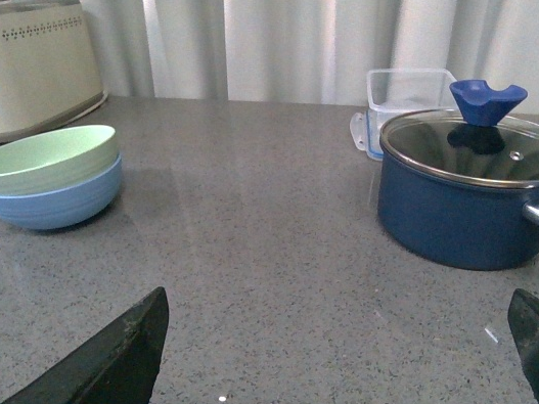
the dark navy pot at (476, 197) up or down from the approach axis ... down
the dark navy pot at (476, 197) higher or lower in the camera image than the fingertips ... higher
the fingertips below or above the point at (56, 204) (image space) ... below
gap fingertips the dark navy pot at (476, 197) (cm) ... 25
